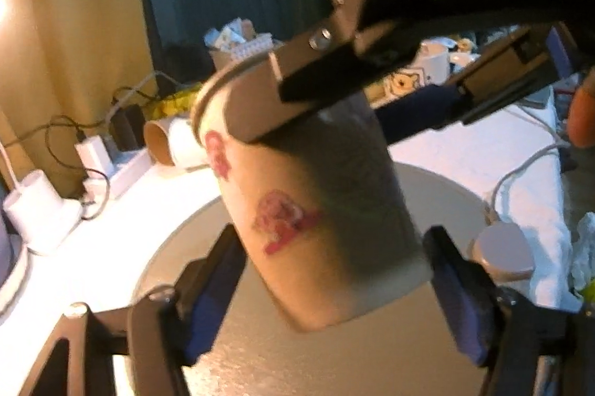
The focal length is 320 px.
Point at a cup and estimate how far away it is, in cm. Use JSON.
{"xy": [314, 200], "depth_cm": 8.1}
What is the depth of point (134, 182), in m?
0.41
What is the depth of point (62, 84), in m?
0.34
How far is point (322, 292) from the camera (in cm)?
7.8
